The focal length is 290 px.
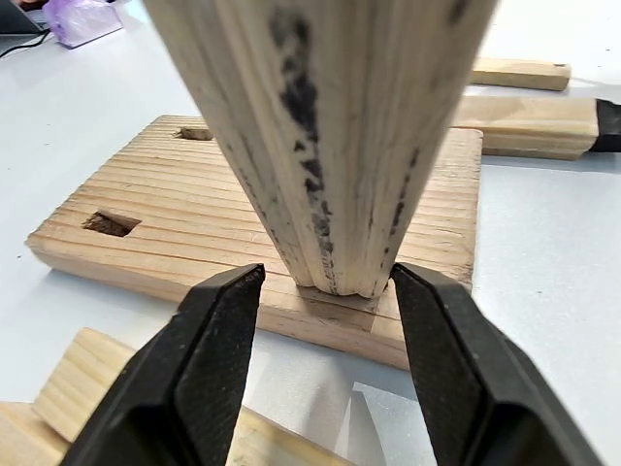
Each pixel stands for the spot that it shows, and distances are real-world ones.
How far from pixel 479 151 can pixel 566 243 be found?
2.56 inches

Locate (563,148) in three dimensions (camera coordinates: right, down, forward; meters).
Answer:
(0.150, -0.063, 0.180)

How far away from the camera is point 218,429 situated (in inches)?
2.58

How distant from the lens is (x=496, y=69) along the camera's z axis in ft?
0.76

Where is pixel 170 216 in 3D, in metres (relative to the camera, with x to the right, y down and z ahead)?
(-0.082, -0.020, 0.163)

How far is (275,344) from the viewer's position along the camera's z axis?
0.14 meters

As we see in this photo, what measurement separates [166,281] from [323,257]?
0.09 metres

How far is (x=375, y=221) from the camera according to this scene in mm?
64

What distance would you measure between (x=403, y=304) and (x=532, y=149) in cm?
16.6

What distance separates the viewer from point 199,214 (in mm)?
160

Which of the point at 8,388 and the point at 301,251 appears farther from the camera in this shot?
the point at 8,388

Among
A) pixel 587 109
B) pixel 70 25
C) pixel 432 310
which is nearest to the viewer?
pixel 432 310

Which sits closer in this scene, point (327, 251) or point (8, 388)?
point (327, 251)

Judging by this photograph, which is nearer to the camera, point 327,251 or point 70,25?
point 327,251

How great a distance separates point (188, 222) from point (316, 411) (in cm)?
11.2

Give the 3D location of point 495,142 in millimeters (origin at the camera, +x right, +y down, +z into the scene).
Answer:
(112, -69, 187)

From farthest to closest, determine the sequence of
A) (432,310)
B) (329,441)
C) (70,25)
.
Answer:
(70,25), (329,441), (432,310)

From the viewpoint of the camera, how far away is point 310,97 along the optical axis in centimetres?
3.8

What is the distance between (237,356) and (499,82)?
282 mm

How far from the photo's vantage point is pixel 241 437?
0.10 meters

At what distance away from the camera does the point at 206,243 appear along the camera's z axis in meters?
0.15

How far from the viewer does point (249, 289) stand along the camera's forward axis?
0.09 meters

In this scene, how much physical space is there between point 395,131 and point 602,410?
136mm
